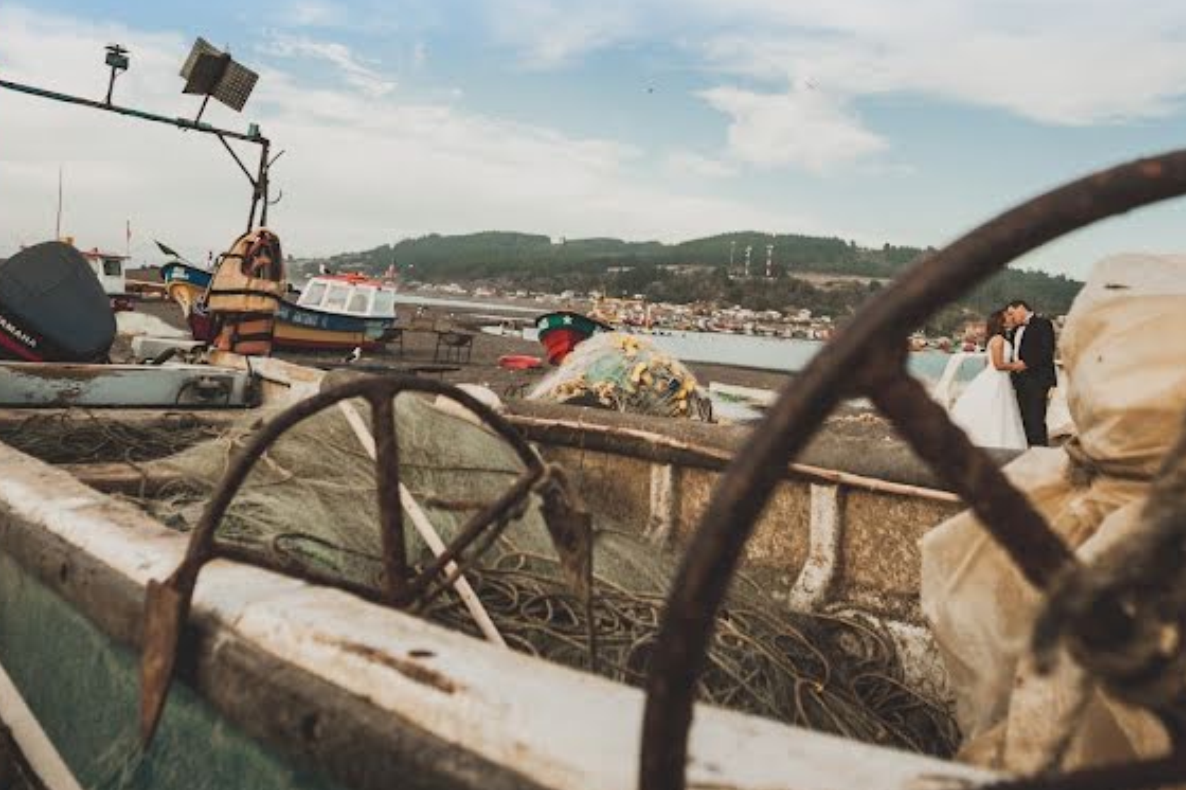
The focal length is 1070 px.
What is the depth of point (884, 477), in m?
2.559
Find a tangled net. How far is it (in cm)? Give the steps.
Location: (511, 566)
Edge pixels: (28, 422), (951, 719)
Size in the image = √((951 - 28)² + (719 - 422)²) = 970 px
Actual size ≈ 199.5 cm
Depth = focal length · actual size / size in the image = 1070 · 199.5 / 970 = 220.1 cm
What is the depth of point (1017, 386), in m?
4.108
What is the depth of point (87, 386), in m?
3.615
